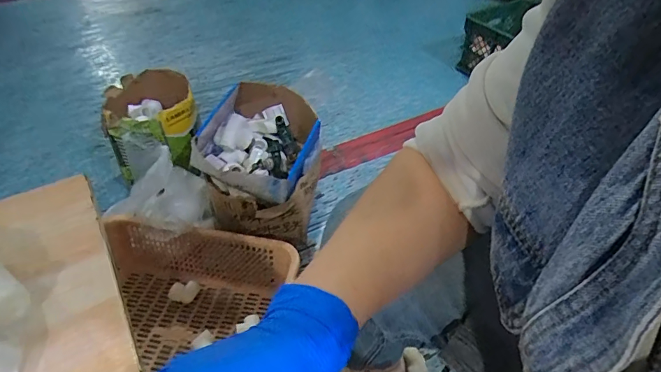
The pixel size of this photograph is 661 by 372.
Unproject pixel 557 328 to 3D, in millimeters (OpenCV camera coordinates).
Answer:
(102, 64, 190)

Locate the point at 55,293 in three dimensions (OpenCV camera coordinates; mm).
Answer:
(-230, 90, 353)

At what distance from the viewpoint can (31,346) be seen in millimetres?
308

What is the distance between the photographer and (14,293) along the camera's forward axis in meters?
0.322

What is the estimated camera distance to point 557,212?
0.202 m

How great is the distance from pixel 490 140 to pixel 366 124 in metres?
1.049

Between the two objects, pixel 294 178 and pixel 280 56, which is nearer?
pixel 294 178

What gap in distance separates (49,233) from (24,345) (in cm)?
13.5

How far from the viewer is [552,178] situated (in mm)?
203

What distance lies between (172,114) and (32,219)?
665 millimetres

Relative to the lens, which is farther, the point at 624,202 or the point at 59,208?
the point at 59,208

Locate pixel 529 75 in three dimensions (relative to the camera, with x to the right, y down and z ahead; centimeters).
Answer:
(10.1, -5.6, 21.5)

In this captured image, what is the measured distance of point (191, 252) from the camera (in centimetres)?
89.6

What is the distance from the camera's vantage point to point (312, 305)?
24.8 centimetres

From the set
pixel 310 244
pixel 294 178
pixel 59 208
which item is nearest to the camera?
pixel 59 208

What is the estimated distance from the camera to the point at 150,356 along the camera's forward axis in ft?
2.623

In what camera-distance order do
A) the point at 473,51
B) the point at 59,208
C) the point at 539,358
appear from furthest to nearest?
the point at 473,51 > the point at 59,208 > the point at 539,358

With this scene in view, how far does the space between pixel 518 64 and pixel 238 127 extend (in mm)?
710

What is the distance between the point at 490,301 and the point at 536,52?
233 mm

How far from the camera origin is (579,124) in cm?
19.0

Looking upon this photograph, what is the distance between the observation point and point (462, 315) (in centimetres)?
38.9

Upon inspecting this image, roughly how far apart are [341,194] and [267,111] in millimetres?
296

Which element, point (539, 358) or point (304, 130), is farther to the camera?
point (304, 130)
